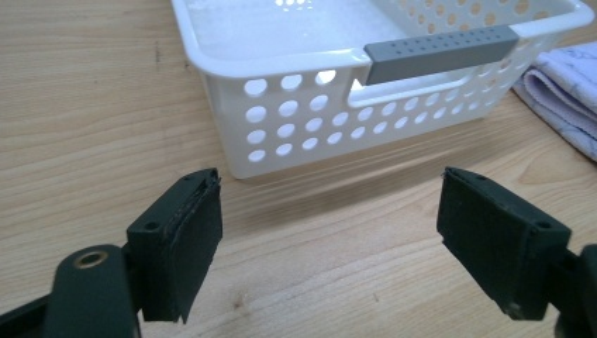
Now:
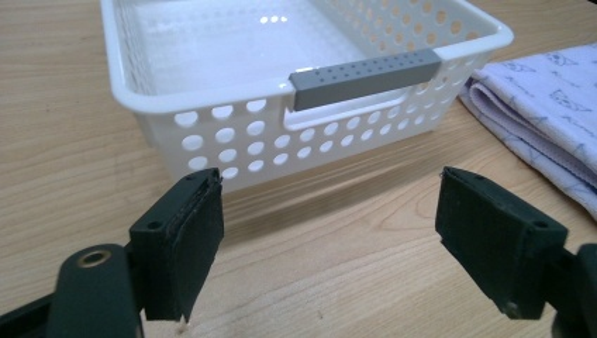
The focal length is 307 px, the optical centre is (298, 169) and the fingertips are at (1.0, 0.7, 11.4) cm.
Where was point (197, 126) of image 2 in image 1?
[264, 96]
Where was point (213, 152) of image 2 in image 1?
[273, 126]
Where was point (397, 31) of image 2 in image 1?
[450, 12]
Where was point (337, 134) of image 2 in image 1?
[393, 115]
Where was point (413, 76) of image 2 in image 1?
[485, 54]
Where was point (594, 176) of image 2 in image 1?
out of view
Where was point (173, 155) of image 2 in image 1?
[235, 126]
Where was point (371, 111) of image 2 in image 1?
[430, 93]
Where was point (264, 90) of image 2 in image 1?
[337, 60]
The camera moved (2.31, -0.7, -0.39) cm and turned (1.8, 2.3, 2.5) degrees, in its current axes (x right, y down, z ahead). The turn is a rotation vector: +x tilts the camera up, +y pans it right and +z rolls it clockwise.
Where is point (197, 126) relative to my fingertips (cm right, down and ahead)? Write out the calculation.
Same point in image 1: (264, 96)
Lens distortion: small
Corrected for the turn = (264, 96) rotated by (-1.8, -2.3, -2.5) degrees = (249, 108)
Shift in x = 249 - 197 = 52 px
Pixels from centre = 249 - 298 = -49 px
Depth = (focal length × move right - pixels from centre × move ahead) / shift = (307 × 2.31 - (-49) × (-0.39)) / 52 = (709.17 - 19.11) / 52 = 690.06 / 52 = 13.3 cm
Right of the camera = (x - centre x) × depth / focal length = (197 - 298) × 13.3 / 307 = -4.4 cm
Down from the camera = (y - centre y) × depth / focal length = (126 - 169) × 13.3 / 307 = -1.9 cm
From the fingertips = (right, down, depth) - fingertips = (-4.4, -1.9, 13.3) - (1.0, 0.7, 11.4) = (-5.4, -2.6, 1.9) cm
Would closing now pinch that exact spot? no
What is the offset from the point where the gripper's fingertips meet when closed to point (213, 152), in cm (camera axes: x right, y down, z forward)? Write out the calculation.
Same point in image 1: (273, 126)
Lens distortion: small
Corrected for the turn = (273, 126) rotated by (-1.8, -2.3, -2.5) degrees = (259, 137)
Shift in x = 259 - 213 = 46 px
Pixels from centre = 259 - 298 = -39 px
Depth = (focal length × move right - pixels from centre × move ahead) / shift = (307 × 2.31 - (-39) × (-0.39)) / 46 = (709.17 - 15.21) / 46 = 693.96 / 46 = 15.1 cm
Right of the camera = (x - centre x) × depth / focal length = (213 - 298) × 15.1 / 307 = -4.2 cm
Down from the camera = (y - centre y) × depth / focal length = (152 - 169) × 15.1 / 307 = -0.8 cm
From the fingertips = (right, down, depth) - fingertips = (-4.2, -0.8, 15.1) - (1.0, 0.7, 11.4) = (-5.2, -1.5, 3.7) cm
Would closing now pinch that exact spot? no
